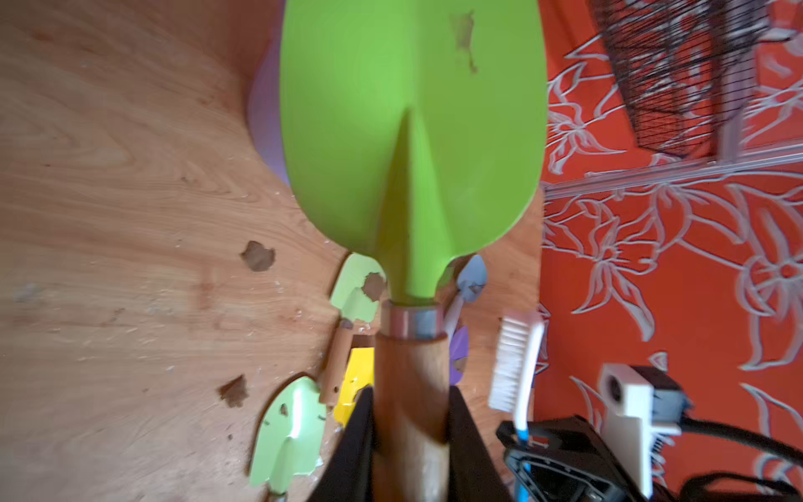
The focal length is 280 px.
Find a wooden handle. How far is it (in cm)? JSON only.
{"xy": [411, 363], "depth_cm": 7.1}
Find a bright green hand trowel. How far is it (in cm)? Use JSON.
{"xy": [294, 421], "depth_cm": 31.7}
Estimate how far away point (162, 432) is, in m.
0.241
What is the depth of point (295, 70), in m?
0.077
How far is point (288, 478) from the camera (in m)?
0.309
